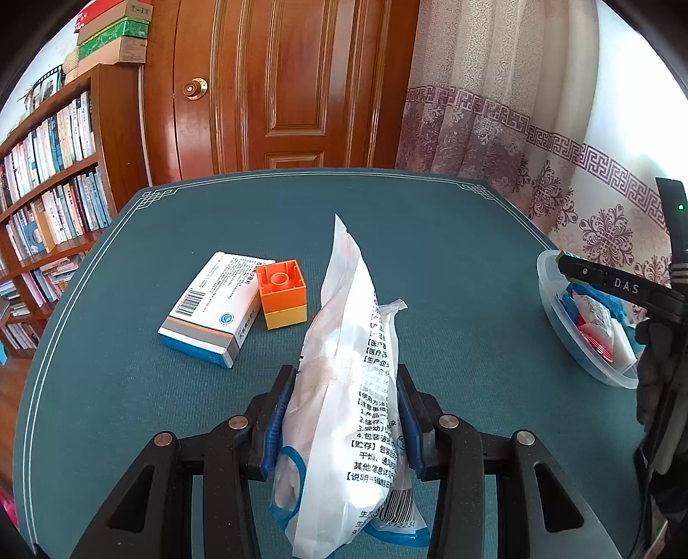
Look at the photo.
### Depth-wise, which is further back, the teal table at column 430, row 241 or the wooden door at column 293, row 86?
The wooden door is more distant.

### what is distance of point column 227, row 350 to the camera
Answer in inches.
Its depth is about 6.5 in.

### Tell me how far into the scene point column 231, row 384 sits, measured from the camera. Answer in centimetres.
It's 16.6 cm away.

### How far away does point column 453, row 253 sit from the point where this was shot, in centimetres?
The camera is 30.1 cm from point column 453, row 253.

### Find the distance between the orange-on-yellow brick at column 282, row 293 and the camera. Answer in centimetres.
Close to 17.4 cm.

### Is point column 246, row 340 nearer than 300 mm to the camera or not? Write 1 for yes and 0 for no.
1

